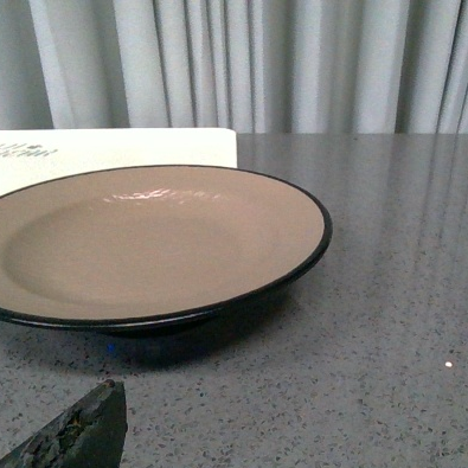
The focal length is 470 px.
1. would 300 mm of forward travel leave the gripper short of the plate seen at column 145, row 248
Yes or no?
no
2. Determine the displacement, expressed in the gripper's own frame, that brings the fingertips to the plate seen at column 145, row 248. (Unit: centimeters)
Shift 9.3 cm left, 6.8 cm down and 21.9 cm forward.
